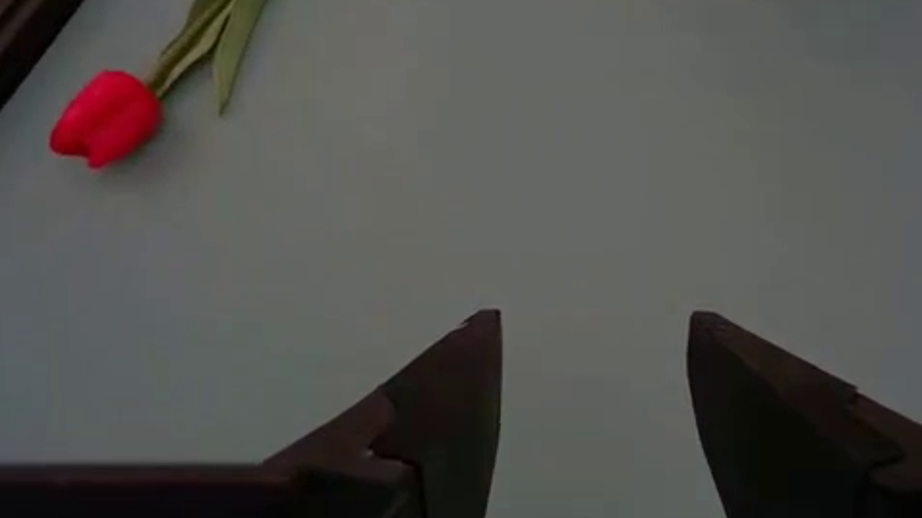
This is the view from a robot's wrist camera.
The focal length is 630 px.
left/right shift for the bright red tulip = Left by 0.21 m
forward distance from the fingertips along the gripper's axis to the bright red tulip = 0.19 m
